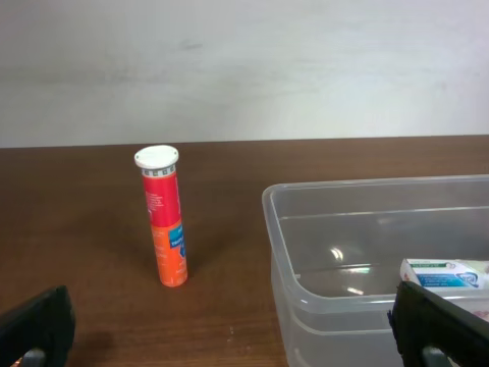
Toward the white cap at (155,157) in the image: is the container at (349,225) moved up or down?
up
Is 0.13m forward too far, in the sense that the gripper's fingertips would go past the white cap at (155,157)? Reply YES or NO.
NO
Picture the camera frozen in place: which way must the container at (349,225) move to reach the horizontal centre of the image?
left
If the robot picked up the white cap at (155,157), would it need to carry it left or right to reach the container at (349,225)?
right
